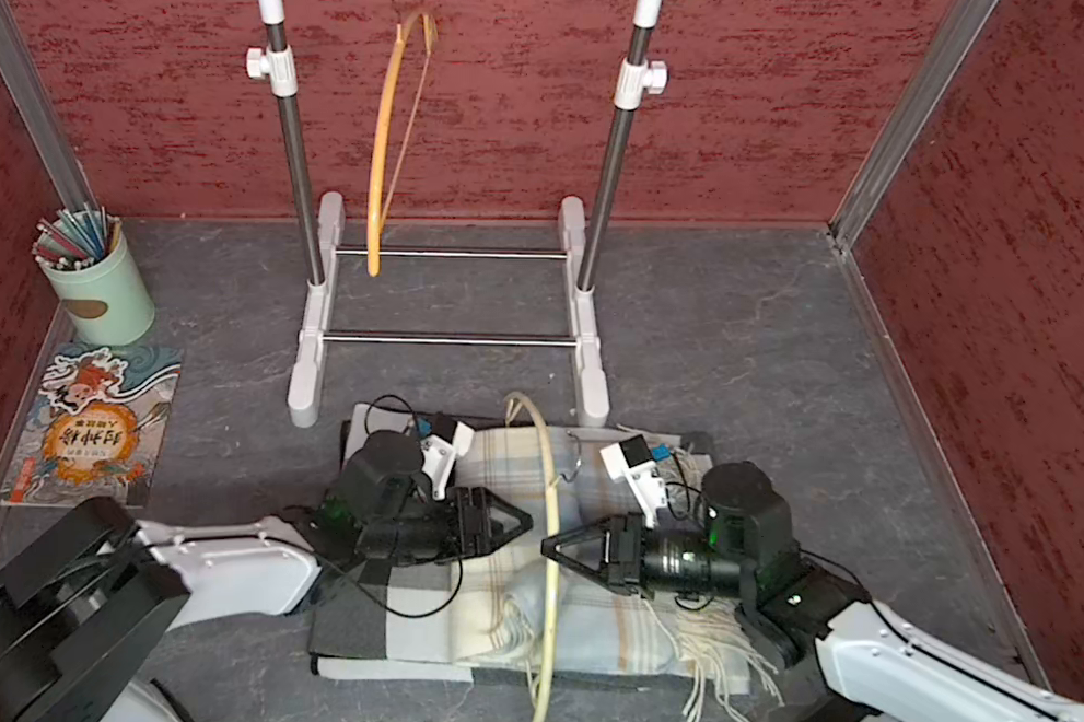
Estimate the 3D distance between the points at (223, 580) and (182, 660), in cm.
36.8
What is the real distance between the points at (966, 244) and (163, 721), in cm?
104.3
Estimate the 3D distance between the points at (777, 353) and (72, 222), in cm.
95.5
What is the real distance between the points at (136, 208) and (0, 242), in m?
0.255
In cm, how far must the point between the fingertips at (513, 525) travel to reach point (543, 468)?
7.1
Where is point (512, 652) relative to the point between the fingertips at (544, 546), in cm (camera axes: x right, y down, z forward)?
-3.1, 10.8, 0.7
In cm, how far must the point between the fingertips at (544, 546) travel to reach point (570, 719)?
18.2
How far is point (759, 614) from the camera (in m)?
0.646
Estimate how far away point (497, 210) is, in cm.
125.9
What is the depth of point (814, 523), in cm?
93.1
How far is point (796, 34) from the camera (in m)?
1.016
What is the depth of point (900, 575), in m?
0.890
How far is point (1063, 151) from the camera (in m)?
0.856
